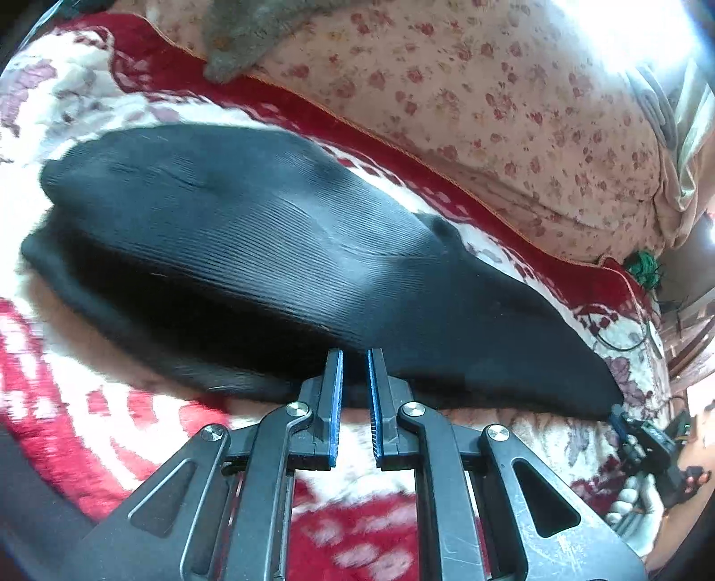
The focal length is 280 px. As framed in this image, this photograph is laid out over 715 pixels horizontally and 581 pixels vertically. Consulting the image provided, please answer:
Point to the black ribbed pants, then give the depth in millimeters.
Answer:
[277, 250], 124 millimeters

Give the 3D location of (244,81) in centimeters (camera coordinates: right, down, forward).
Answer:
(-16.1, -31.3, 29.2)

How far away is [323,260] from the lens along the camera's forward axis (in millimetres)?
140

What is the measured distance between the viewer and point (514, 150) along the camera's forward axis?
0.362 metres

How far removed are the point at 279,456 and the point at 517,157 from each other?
19.96 inches

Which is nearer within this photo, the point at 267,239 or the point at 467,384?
the point at 267,239

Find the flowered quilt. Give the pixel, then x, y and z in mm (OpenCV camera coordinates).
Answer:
[513,111], at (275, -313, 338)

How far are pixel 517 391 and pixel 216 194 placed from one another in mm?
235

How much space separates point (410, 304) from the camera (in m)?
0.163

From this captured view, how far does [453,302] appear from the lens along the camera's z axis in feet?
0.594

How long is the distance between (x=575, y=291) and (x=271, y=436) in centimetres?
60.0

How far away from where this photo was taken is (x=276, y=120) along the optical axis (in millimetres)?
274

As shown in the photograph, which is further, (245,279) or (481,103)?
(481,103)

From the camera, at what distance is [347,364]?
0.131m

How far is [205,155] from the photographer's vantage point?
119 mm

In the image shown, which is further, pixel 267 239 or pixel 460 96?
pixel 460 96

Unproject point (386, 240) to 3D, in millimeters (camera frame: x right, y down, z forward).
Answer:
(21, -34, 175)

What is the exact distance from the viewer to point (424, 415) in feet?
0.248

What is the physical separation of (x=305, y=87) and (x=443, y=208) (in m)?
0.269
